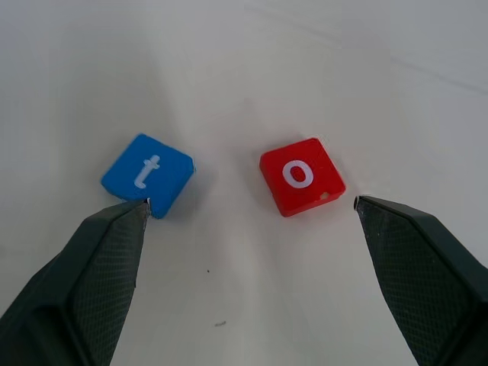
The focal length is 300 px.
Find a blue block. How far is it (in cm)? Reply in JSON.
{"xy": [153, 171], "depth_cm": 14.6}
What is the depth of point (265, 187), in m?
0.159
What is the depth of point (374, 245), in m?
0.091
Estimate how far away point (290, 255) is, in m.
0.143
